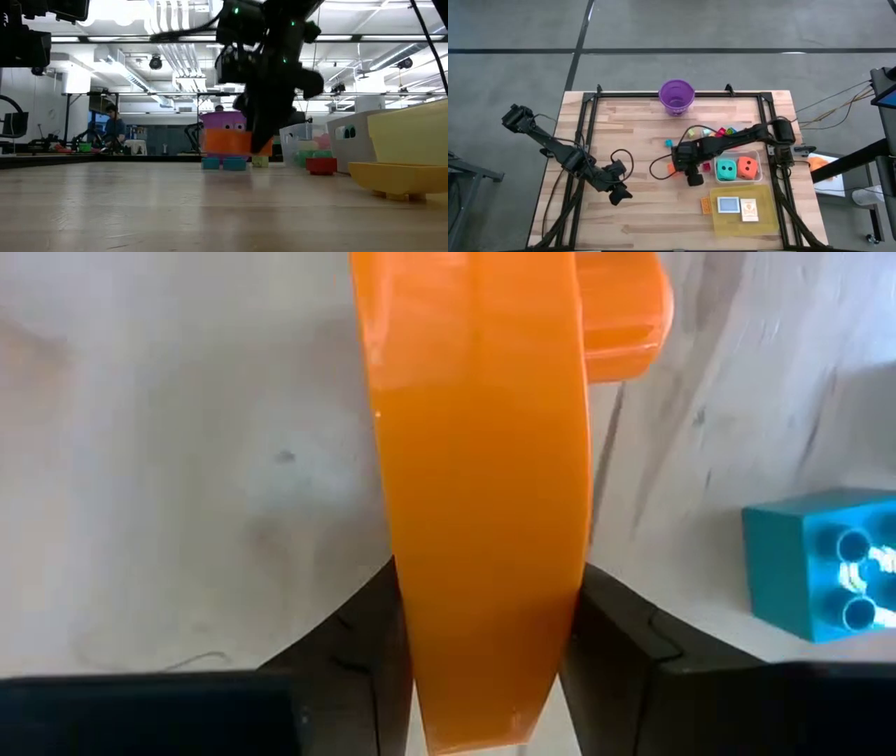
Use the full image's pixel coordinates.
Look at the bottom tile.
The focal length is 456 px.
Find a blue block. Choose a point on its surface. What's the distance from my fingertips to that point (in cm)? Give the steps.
Where the fingertips would meet: at (490, 581), depth ≈ 10.9 cm
Blue block: at (819, 581), depth ≈ 10.6 cm
Forward = object depth - fingertip depth = 10.6 - 10.9 = -0.3 cm
Right of the fingertips ≈ 7.7 cm
Down from the fingertips ≈ 0.0 cm
Straight-line distance = √(forward² + right² + down²) = √((-0.3)² + 7.7² + 0.0²) = 7.7 cm
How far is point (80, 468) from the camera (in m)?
0.11
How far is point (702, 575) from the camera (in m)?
0.12
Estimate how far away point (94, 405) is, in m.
0.11
